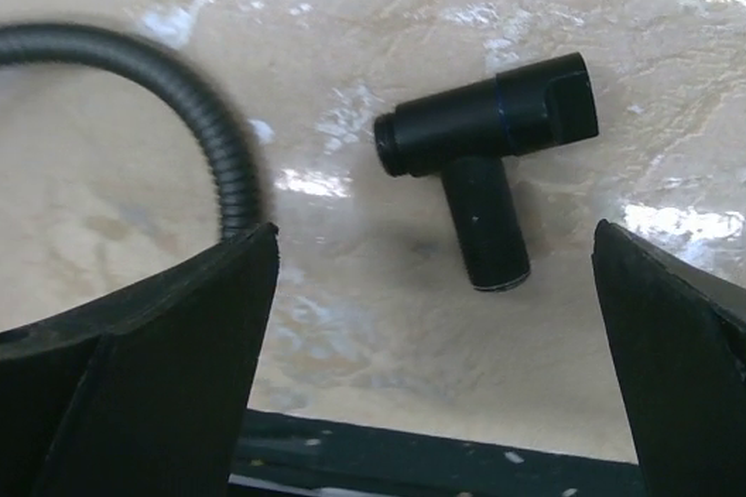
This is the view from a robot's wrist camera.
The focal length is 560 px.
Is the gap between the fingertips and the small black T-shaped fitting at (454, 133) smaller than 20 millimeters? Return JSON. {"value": false}
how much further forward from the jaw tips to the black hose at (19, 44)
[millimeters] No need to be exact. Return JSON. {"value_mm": 61}
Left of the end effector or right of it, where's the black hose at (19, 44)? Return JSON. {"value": "left"}
